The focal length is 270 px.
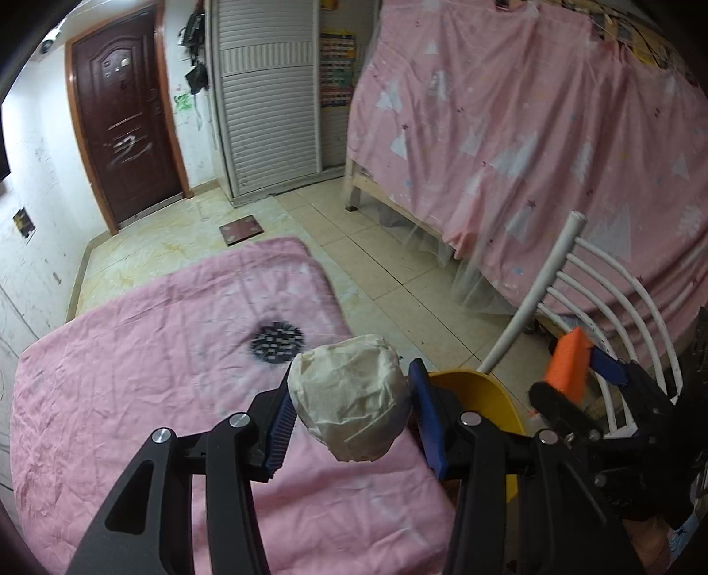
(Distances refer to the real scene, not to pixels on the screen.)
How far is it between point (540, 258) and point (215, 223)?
75.77 inches

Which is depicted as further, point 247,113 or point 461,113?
point 247,113

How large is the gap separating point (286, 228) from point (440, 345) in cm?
113.9

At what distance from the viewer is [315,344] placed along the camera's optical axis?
0.796 ft

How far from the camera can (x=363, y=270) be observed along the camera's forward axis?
137.7 centimetres

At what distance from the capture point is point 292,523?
0.140m

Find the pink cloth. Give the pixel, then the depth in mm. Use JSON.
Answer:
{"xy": [132, 376], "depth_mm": 200}

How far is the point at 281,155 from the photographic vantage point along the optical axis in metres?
1.734

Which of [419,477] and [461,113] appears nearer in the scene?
[419,477]

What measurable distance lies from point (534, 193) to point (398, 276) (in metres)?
0.775

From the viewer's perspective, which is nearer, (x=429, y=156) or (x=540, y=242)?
(x=540, y=242)

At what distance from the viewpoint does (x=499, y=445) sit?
0.061m

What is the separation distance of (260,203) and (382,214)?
916 mm

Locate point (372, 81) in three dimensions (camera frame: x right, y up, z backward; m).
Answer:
(0.088, 1.183, -1.105)

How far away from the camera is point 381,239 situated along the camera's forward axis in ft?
5.105

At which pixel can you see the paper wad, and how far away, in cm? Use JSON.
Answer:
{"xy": [349, 398], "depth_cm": 8.9}

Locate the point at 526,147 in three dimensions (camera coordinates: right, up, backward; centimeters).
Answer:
(62.1, 56.1, -72.7)

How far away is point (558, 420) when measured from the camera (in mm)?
99

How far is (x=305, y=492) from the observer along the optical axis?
15.5cm
